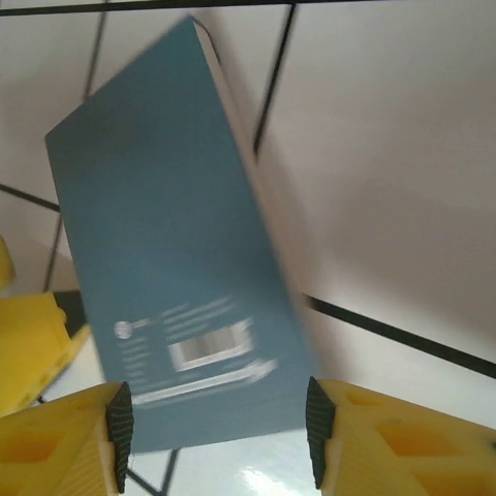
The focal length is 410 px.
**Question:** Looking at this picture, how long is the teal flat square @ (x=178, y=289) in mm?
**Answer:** 147 millimetres

